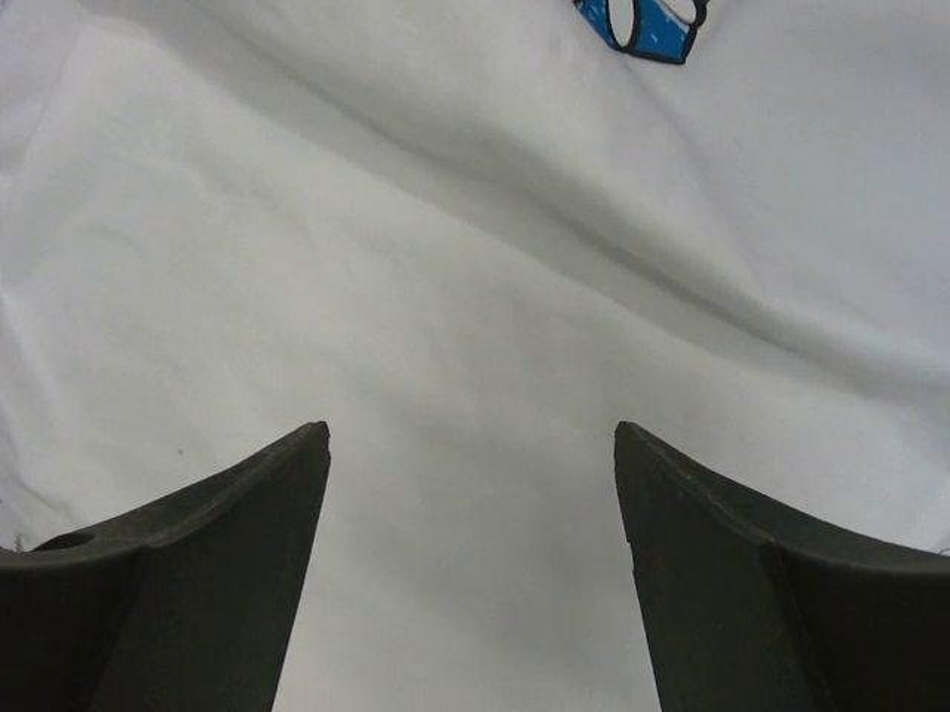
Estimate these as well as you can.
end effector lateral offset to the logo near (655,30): Right: 0.06 m
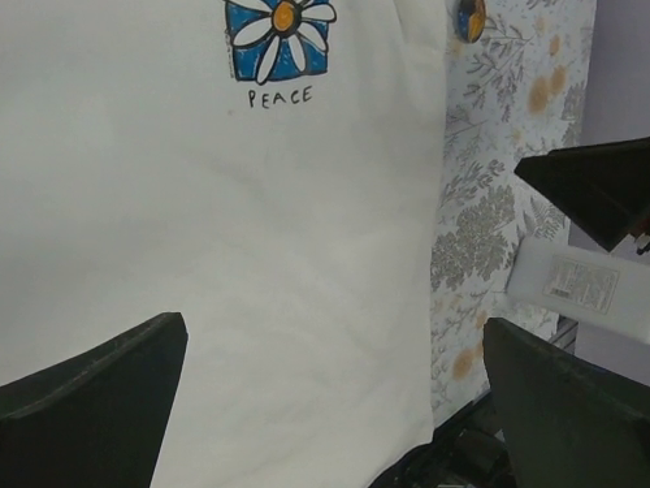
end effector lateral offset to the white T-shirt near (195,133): Left: 0.08 m
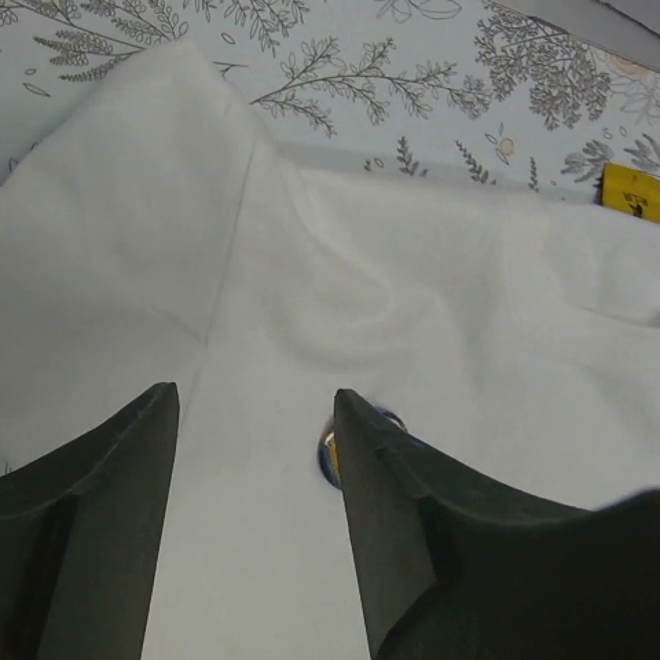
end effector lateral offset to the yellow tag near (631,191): Right: 0.19 m
